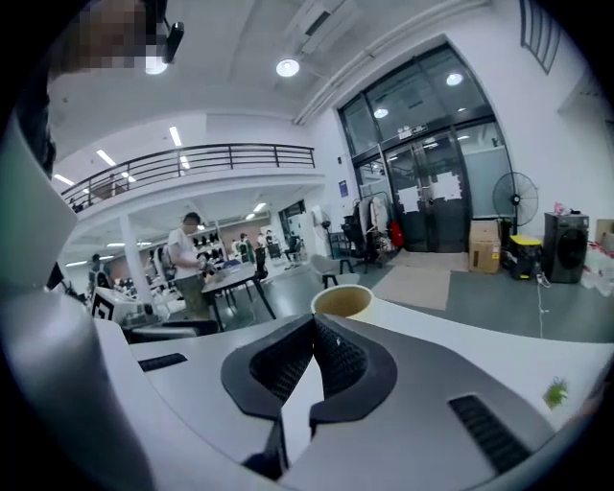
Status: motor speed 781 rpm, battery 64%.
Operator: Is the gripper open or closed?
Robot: The gripper is closed, or very nearly so, with its tips together.
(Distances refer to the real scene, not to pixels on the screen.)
Operator: What distance separates the spot at pixel <424, 277> from the spot at pixel <329, 155>?
Robot: The distance of the spot at pixel <424, 277> from the spot at pixel <329, 155> is about 4.02 m.
Operator: For the container seen at <342, 300> and the spot at pixel <187, 169>, whose distance to the camera is larger?
Robot: Of the pair the container seen at <342, 300> and the spot at pixel <187, 169>, the one farther out is the spot at pixel <187, 169>.
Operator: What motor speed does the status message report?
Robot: The reported motor speed is 781 rpm.
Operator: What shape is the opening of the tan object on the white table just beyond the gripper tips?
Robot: Its opening is round.
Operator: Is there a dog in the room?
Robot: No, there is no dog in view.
Operator: From the camera, how far is the spot at pixel <424, 277>?
Robot: From where the picture was taken, the spot at pixel <424, 277> is about 1.92 m away.
